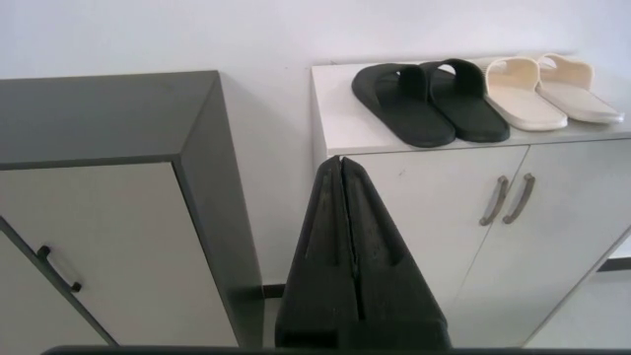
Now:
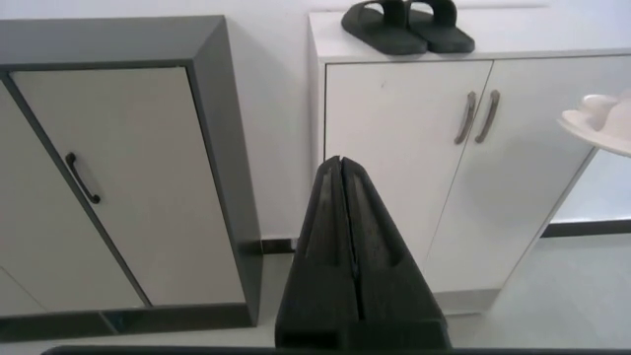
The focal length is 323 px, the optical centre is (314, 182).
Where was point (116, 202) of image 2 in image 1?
[101, 290]
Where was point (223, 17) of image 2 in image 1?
[216, 73]
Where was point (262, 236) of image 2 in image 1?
[264, 281]
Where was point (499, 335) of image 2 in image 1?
out of view
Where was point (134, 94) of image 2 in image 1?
[114, 190]
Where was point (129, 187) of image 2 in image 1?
[115, 276]
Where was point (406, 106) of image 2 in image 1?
[428, 193]
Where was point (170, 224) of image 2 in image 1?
[162, 307]
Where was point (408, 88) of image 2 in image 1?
[431, 175]
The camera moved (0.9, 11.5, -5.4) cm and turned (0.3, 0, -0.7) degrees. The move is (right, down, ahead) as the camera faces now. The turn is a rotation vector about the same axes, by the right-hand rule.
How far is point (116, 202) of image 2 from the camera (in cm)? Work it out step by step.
Match in image 1: (101, 290)
Lens distortion: small
Without the rotation = (101, 290) rotated by (-0.3, 0, 0.7) degrees = (99, 289)
Disparity in y = 289 - 202 = 87 px
Pixels from centre = 289 - 182 = 107 px
Depth = (focal length * move down - pixels from centre * move ahead) / disparity = (323 * 11.5 - 107 * (-5.4)) / 87 = (3714.5 - (-577.8)) / 87 = 4292.3 / 87 = 49.3 cm
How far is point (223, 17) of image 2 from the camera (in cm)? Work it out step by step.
Match in image 1: (216, 73)
Lens distortion: small
Without the rotation = (216, 73) rotated by (-0.3, 0, 0.7) degrees = (217, 74)
Disparity in y = 74 - 17 = 57 px
Pixels from centre = 74 - 182 = -108 px
Depth = (focal length * move down - pixels from centre * move ahead) / disparity = (323 * 11.5 - (-108) * (-5.4)) / 57 = (3714.5 - 583.2) / 57 = 3131.3 / 57 = 54.9 cm
